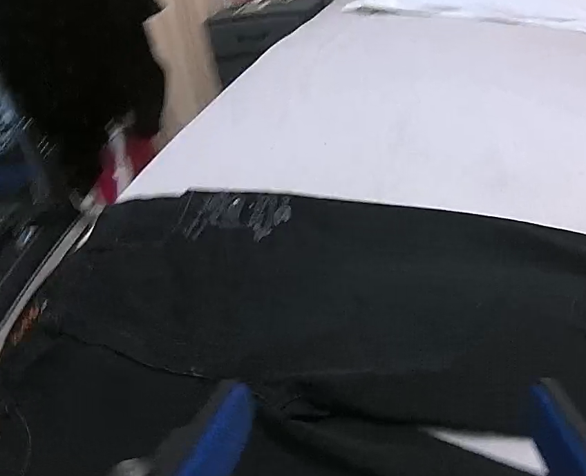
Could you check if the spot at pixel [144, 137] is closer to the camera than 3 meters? Yes.
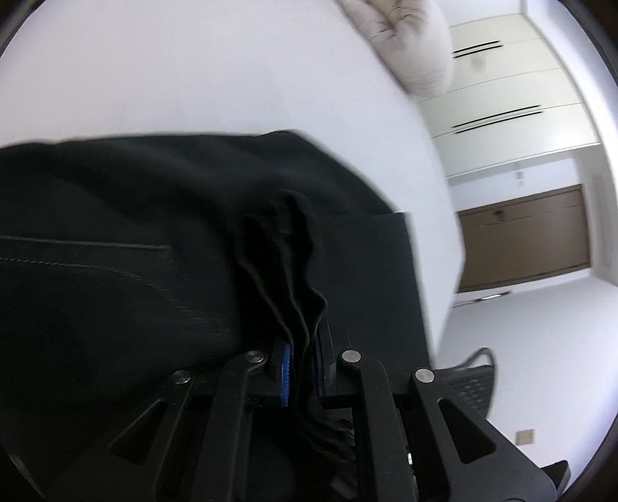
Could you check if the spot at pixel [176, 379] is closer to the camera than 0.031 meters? No.
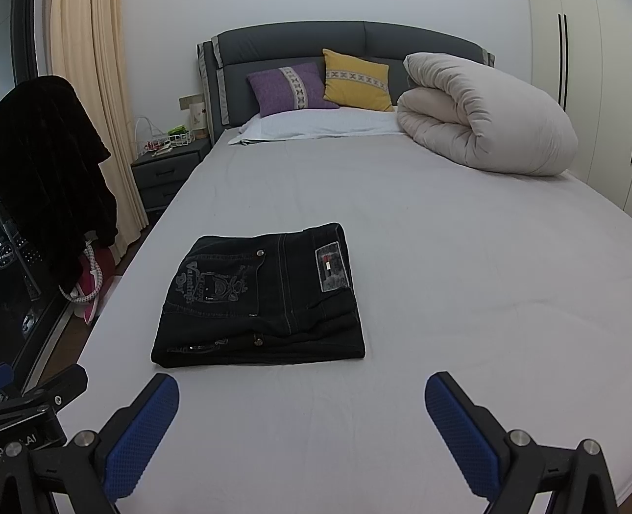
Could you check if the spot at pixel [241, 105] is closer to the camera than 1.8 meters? Yes.
